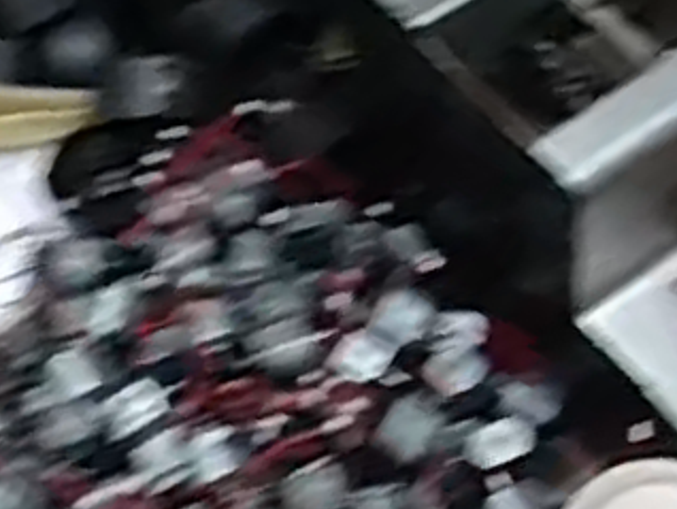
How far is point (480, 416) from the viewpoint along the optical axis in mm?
493

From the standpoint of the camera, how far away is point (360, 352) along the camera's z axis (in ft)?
1.62

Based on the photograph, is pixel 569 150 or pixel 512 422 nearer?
pixel 569 150

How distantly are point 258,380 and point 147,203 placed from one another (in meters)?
0.09

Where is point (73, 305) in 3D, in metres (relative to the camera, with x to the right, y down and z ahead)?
(-0.091, 0.018, 0.502)

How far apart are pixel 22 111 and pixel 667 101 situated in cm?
26.6

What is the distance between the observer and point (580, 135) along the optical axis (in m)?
0.41

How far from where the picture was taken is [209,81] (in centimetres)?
59.4

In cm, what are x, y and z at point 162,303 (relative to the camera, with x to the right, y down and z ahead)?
(-5.9, 1.7, 49.1)

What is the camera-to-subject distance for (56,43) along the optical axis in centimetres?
57.5

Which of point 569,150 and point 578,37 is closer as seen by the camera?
point 569,150

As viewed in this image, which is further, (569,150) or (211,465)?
(211,465)

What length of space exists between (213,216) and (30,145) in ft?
0.33

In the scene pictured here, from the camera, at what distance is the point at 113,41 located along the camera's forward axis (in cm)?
57.4

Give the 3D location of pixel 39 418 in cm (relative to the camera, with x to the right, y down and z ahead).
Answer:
(-9.5, 5.2, 46.6)

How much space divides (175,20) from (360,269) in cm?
16.0

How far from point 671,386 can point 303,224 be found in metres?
0.15

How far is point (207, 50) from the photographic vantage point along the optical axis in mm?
596

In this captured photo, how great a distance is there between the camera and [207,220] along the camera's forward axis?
529 millimetres

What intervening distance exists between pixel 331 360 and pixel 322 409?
0.058ft

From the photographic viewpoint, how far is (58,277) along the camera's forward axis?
51.9 cm
